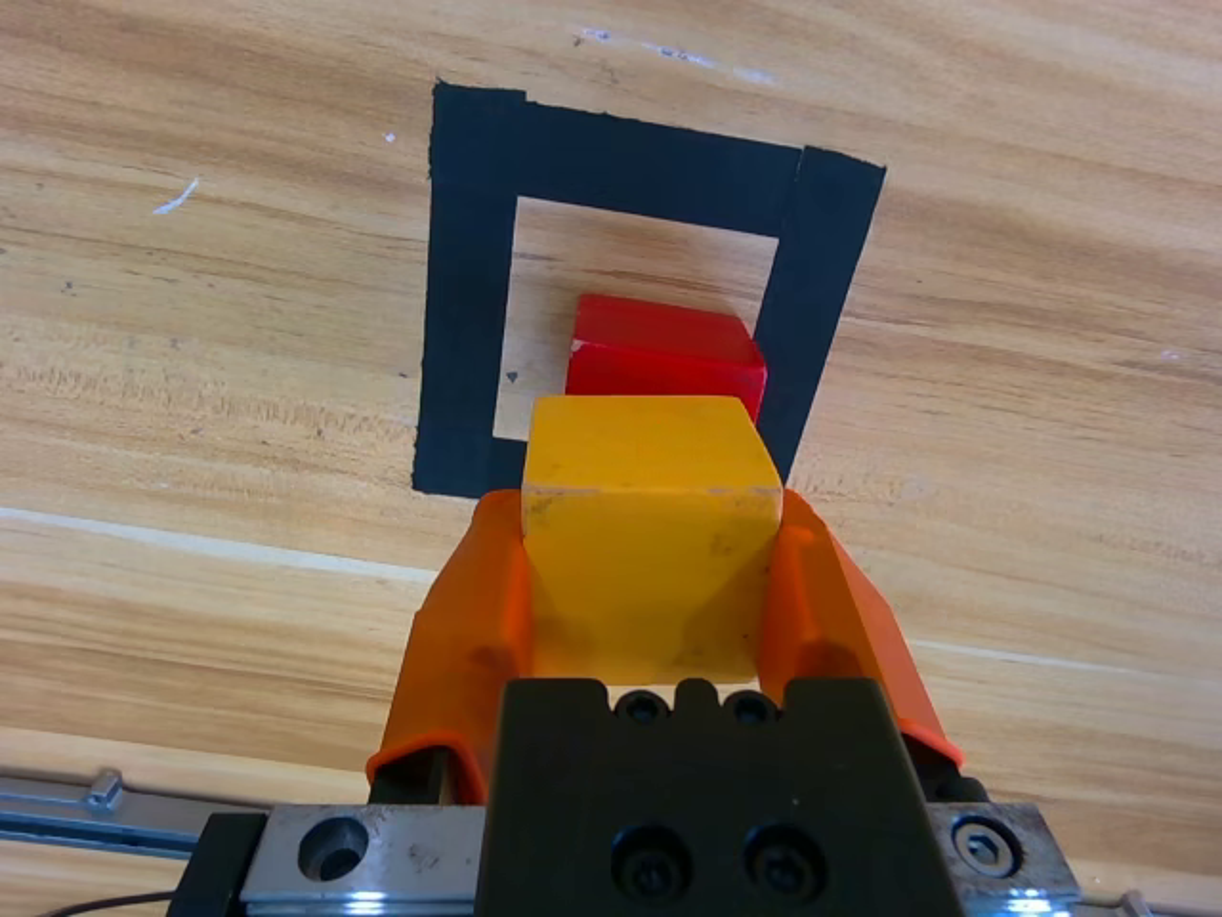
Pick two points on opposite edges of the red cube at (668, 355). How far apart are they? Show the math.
True span ≈ 3.8 cm
Opposite edges: (575, 342), (764, 370)
Apparent span = sqrt((764 - 575)^2 + (370 - 342)^2) = 191 px
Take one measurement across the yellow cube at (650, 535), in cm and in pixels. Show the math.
True span ≈ 4.2 cm
Opposite edges: (524, 535), (776, 535)
Apparent span = 776 - 524 = 252 px
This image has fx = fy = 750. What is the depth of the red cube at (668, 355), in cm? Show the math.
Distance from the camera = focal length * true span / apparent span = 750 * 3.8 / 191 = 14.9 cm
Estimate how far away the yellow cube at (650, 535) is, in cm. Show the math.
Distance from the camera = focal length * true span / apparent span = 750 * 4.2 / 252 = 12.5 cm
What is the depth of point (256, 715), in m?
0.250
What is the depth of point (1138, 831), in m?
0.274
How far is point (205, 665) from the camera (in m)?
0.241
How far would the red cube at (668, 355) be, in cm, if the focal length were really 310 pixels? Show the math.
Distance from the camera = focal length * true span / apparent span = 310 * 3.8 / 191 = 6.2 cm
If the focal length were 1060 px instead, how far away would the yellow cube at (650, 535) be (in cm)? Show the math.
Distance from the camera = focal length * true span / apparent span = 1060 * 4.2 / 252 = 17.7 cm
